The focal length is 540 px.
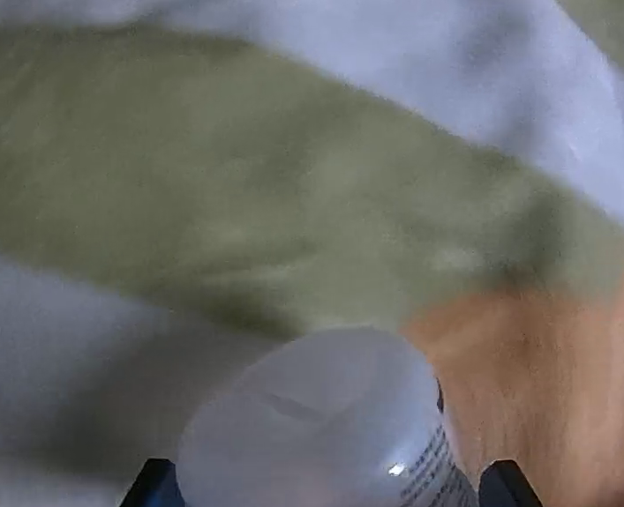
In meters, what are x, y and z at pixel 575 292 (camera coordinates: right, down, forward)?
(0.087, 0.011, 0.165)

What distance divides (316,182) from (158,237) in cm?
4.3

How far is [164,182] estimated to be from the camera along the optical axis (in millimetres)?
130

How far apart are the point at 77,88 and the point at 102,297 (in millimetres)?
54

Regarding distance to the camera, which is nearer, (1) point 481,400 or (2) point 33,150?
(2) point 33,150

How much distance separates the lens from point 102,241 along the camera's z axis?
0.411ft

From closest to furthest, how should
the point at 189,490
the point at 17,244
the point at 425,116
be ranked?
the point at 189,490, the point at 17,244, the point at 425,116

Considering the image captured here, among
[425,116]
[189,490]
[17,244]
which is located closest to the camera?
[189,490]

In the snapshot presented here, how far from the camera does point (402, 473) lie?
8.2 cm

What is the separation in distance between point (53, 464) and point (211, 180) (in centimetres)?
8.1

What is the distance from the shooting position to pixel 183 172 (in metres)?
0.13

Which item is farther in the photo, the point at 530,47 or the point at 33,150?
the point at 530,47

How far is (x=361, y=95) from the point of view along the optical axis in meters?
0.15

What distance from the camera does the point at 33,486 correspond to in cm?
11.2

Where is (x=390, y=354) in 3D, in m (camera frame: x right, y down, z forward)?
(0.015, 0.019, 0.103)

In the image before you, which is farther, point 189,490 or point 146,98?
point 146,98

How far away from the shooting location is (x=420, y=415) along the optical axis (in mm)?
91

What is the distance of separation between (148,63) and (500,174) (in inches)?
4.14

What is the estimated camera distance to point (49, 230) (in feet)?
0.40

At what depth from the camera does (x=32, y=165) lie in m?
0.12

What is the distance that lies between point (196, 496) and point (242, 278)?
60mm

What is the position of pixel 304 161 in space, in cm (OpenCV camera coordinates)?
(-0.2, -2.4, 14.1)

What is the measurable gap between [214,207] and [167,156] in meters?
0.02
